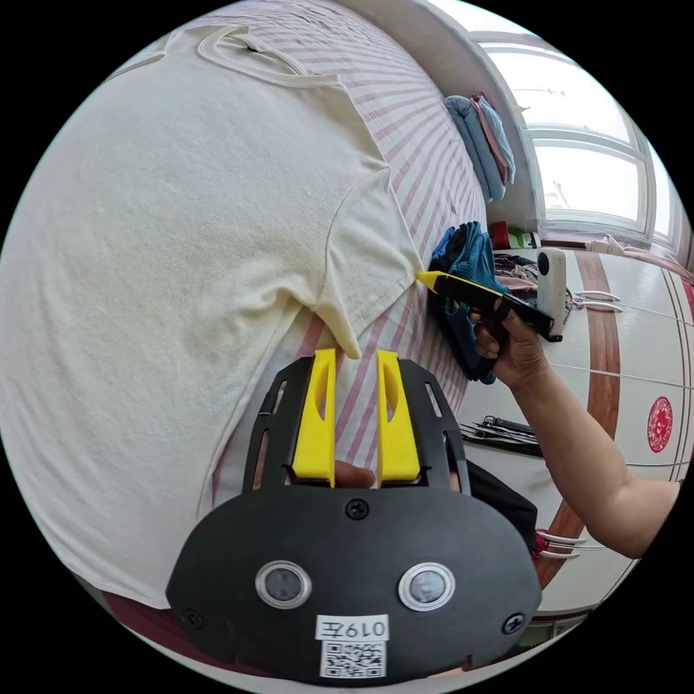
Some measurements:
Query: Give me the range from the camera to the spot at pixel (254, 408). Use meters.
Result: 0.141 meters.
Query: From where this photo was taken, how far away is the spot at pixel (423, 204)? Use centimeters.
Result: 30.2 centimeters.
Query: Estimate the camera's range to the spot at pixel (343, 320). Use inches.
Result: 6.9 inches.
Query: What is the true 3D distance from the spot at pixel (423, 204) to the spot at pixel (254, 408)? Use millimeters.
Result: 407 millimeters.
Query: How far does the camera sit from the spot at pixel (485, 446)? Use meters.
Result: 0.919 meters.
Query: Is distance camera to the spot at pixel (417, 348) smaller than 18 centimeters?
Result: No.
